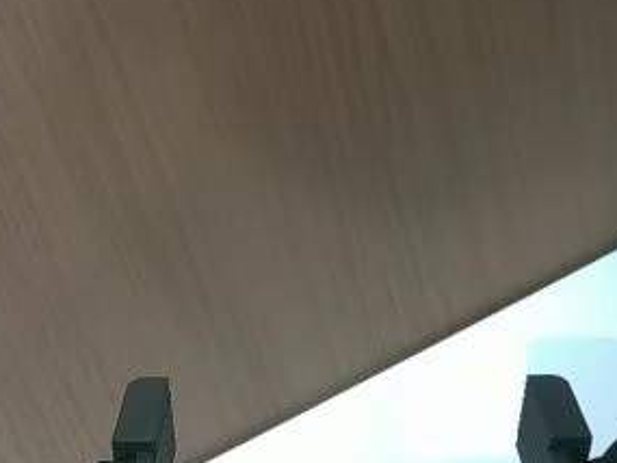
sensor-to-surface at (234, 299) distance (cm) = 40
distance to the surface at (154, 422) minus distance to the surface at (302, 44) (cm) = -21
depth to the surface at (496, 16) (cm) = 42
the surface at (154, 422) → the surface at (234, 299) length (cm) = 24
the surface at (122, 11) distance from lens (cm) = 34
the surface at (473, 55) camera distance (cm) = 42
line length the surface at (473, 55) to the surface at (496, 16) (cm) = 2
